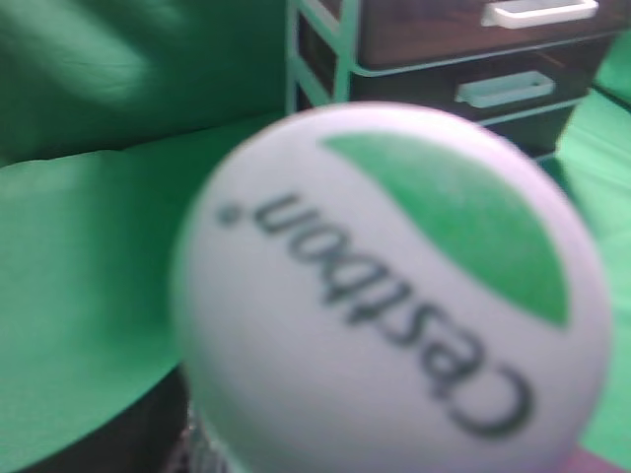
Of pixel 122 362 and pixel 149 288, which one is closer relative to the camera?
pixel 122 362

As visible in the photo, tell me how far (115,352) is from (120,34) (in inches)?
14.51

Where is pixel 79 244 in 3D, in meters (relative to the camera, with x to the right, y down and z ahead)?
(-0.270, 0.028, 0.558)

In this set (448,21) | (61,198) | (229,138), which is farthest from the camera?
(229,138)

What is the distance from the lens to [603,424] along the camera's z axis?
424 millimetres

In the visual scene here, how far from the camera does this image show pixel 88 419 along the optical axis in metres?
0.422

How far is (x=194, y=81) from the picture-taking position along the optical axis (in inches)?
25.94

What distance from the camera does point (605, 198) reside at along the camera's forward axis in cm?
62.7

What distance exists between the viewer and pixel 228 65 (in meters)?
0.663

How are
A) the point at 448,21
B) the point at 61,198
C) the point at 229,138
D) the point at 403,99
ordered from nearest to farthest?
the point at 448,21 < the point at 403,99 < the point at 61,198 < the point at 229,138

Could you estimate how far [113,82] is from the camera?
2.011 feet

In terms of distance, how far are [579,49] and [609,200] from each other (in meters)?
0.199

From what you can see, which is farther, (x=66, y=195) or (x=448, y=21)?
(x=66, y=195)

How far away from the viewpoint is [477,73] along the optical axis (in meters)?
0.517

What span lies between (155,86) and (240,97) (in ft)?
0.393

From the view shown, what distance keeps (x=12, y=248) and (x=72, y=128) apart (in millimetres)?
174

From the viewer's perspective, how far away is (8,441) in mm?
405

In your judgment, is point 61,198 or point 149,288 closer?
point 149,288

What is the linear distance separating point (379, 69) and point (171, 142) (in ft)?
1.151

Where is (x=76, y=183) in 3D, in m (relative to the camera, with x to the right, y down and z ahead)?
(-0.306, -0.047, 0.626)

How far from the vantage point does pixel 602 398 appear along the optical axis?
0.442m

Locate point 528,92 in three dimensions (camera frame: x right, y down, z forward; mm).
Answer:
(227, -136, 519)

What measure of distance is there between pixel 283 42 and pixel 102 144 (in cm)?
28.5
